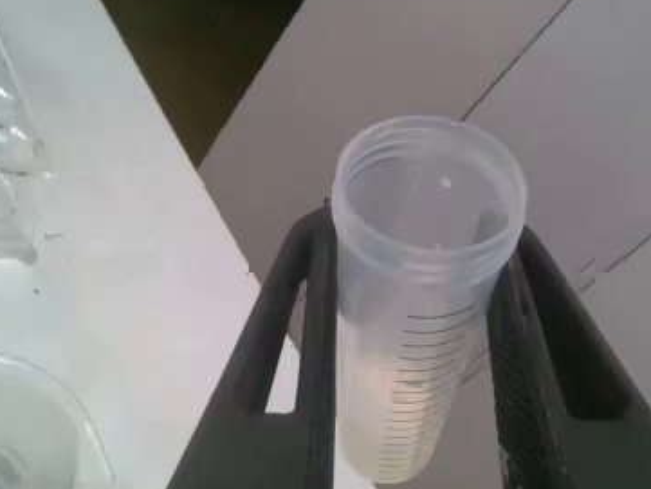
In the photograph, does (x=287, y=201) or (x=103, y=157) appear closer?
(x=103, y=157)

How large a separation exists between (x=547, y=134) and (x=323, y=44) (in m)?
0.50

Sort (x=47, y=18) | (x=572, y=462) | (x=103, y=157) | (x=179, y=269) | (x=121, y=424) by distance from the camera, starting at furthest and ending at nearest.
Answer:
1. (x=47, y=18)
2. (x=103, y=157)
3. (x=179, y=269)
4. (x=121, y=424)
5. (x=572, y=462)

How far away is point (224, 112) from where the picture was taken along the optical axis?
2.27 meters

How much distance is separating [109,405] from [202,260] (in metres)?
0.15

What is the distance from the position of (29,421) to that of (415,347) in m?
0.17

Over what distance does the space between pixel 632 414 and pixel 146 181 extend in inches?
17.85

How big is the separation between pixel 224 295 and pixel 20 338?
14.9 cm

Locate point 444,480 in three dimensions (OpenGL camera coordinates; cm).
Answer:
(20.8, -41.2, -100.0)

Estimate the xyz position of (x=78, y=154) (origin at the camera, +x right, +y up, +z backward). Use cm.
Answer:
(-18.8, 6.9, -45.9)

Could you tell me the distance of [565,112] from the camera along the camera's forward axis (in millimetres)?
1002

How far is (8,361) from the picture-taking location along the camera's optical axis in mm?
214

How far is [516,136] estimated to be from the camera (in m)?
1.05

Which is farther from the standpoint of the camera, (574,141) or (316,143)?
(316,143)

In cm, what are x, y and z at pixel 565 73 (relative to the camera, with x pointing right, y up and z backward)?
(41.5, 29.6, -99.2)

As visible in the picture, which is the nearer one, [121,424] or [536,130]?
[121,424]

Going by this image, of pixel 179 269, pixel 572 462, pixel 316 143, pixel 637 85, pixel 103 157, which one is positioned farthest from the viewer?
pixel 316 143

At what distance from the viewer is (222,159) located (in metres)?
1.42

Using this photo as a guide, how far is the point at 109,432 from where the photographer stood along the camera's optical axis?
326mm

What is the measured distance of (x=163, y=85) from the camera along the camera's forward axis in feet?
7.04

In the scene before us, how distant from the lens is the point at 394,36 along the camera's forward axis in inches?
45.32

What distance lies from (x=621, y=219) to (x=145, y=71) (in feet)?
5.72

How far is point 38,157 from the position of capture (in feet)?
1.12
